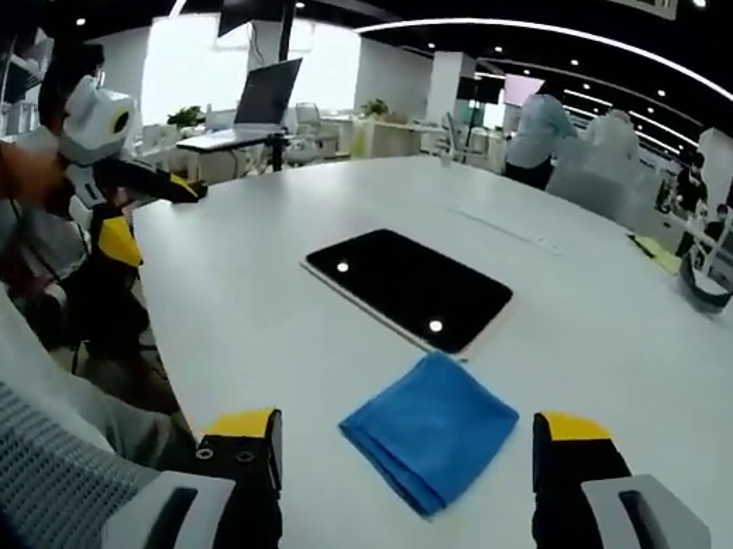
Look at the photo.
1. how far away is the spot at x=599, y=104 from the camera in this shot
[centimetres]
435.5
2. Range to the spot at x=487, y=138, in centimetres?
437.1
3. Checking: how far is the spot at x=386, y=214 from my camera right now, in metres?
0.557
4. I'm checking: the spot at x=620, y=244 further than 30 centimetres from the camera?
Yes
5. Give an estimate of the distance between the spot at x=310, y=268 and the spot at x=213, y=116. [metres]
2.990
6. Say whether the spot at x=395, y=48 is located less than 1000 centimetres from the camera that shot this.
Yes
